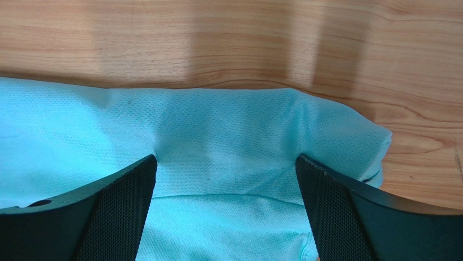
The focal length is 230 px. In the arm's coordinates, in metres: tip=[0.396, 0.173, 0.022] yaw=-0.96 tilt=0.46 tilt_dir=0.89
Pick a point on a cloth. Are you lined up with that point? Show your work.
Cloth: pixel (225, 137)
Where the gripper would land: (227, 156)
Error right in the picture ≈ 0.000 m
Error up in the picture ≈ 0.016 m
Picture right, in the arm's axes = (cos(yaw), sin(yaw)) = (cos(-0.96), sin(-0.96)) = (0.574, -0.819)
Picture up, in the arm's axes = (-sin(yaw), cos(yaw)) = (0.819, 0.574)
Move = error right × picture right + error up × picture up = 0.000 × (0.574, -0.819) + 0.016 × (0.819, 0.574) = (0.013, 0.009) m
Goal = tip + move = (0.396, 0.173) + (0.013, 0.009) = (0.409, 0.182) m
Length of the move = √(0.013² + 0.009²) = 0.016 m
Lined up (within 0.02 m)? 0.016 < 0.02, so yes
